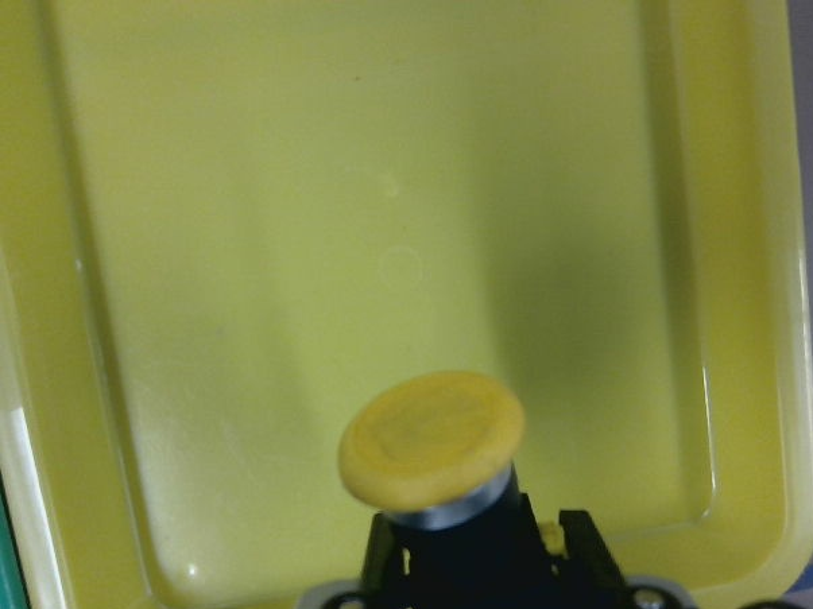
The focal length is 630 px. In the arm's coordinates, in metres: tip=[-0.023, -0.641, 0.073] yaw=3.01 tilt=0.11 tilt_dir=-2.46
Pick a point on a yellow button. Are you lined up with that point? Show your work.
Yellow button: at (433, 438)
Spot straight below the gripper: (480, 549)
Error right in the image: about -0.012 m
Error up in the image: about 0.032 m
Image right, in the arm's axes = (cos(yaw), sin(yaw)) = (cos(3.01), sin(3.01)) = (-0.991, 0.131)
Image up, in the arm's axes = (-sin(yaw), cos(yaw)) = (-0.131, -0.991)
Move = error right * image right + error up * image up = -0.012 * (-0.991, 0.131) + 0.032 * (-0.131, -0.991) = (0.008, -0.033) m
Goal = tip + move = (-0.023, -0.641) + (0.008, -0.033) = (-0.015, -0.674) m
Length of the move = sqrt(0.008^2 + (-0.033)^2) = 0.034 m
Lined up (within 0.02 m)? 0.034 >= 0.02, so no
